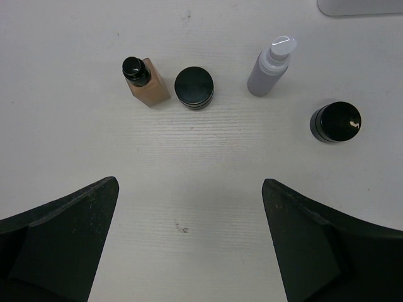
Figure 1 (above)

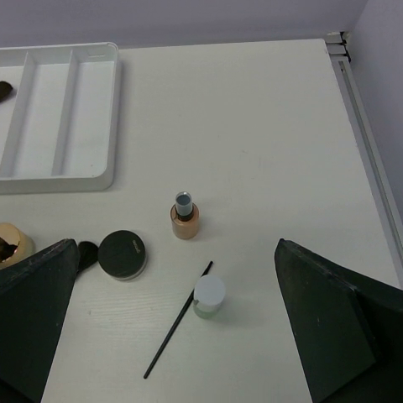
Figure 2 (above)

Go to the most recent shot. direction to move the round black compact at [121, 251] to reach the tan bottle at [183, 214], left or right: right
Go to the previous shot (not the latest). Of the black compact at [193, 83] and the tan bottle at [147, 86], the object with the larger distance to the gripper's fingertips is the black compact.
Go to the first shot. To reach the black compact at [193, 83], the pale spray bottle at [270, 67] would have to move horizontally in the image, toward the left.
